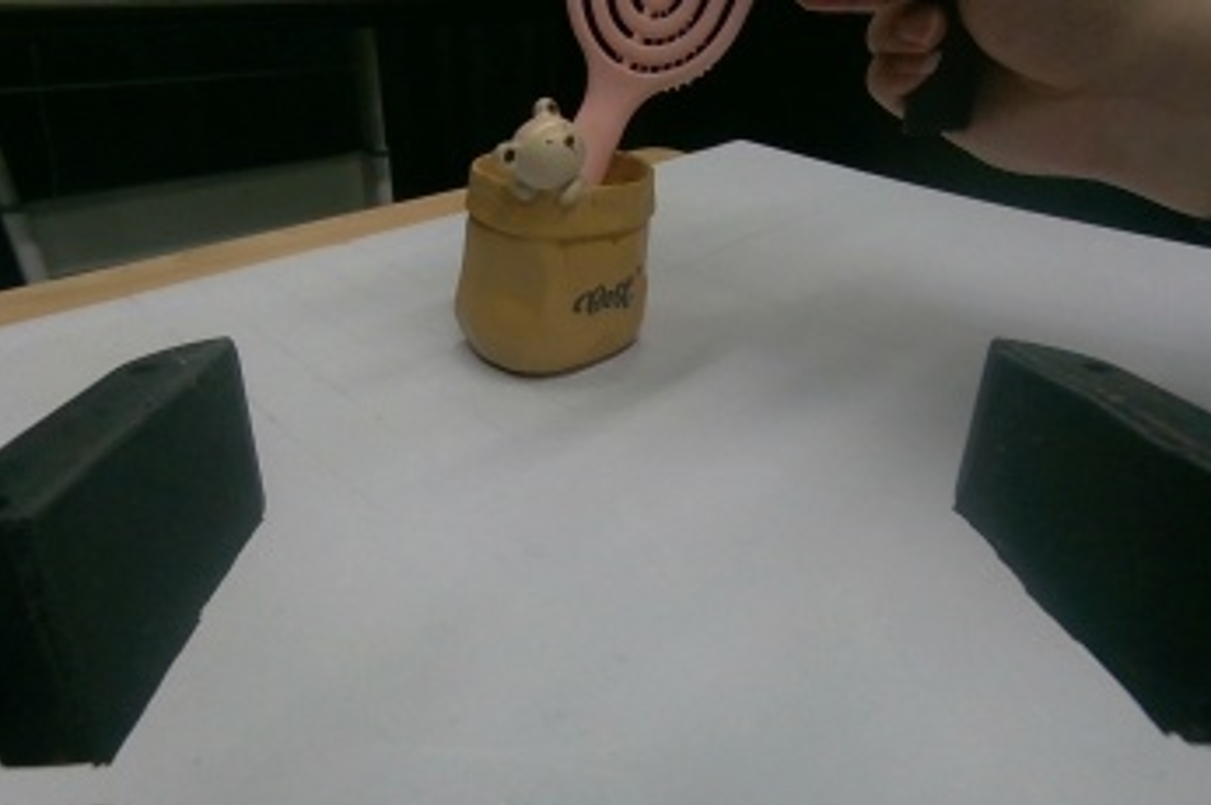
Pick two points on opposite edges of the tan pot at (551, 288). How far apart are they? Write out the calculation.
Physical span: about 7.6 cm
Edges: (463, 255), (644, 269)
Span in pixels = sqrt((644 - 463)^2 + (269 - 255)^2) = 182 px
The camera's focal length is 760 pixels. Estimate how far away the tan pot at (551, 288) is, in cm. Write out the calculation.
Depth = focal length * physical span / span in pixels = 760 * 7.6 / 182 = 31.7 cm
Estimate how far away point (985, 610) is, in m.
0.22
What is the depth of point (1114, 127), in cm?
25.2
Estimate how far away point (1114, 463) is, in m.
0.07
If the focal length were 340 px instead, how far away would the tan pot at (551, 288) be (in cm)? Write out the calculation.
Depth = focal length * physical span / span in pixels = 340 * 7.6 / 182 = 14.2 cm
